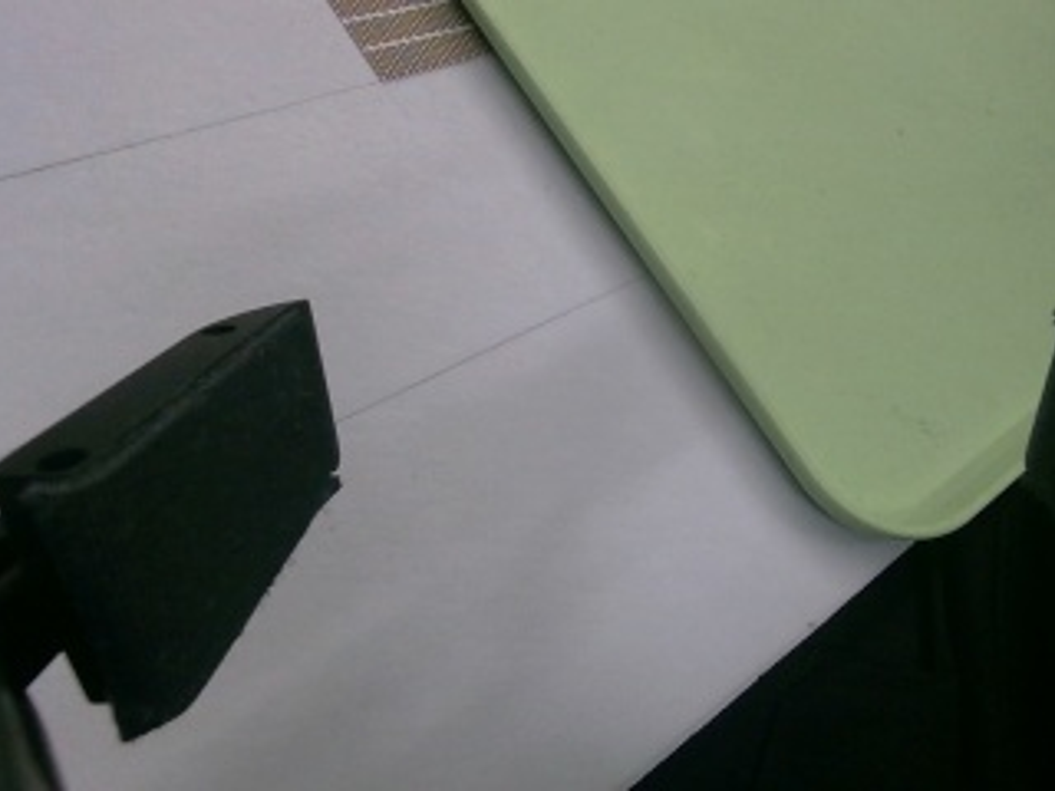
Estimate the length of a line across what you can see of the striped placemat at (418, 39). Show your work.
Real size ≈ 4.0 cm
Opposite edges: (354, 39), (482, 39)
Apparent size = 482 − 354 = 128 px
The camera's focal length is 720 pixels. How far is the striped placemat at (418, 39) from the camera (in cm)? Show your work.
Distance = focal length × real size ÷ apparent size = 720 × 4.0 ÷ 128 = 22.5 cm
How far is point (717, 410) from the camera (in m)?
0.201
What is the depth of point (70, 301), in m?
0.161
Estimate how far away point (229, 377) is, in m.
0.069
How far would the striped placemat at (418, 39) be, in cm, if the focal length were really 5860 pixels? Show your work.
Distance = focal length × real size ÷ apparent size = 5860 × 4.0 ÷ 128 = 183.1 cm
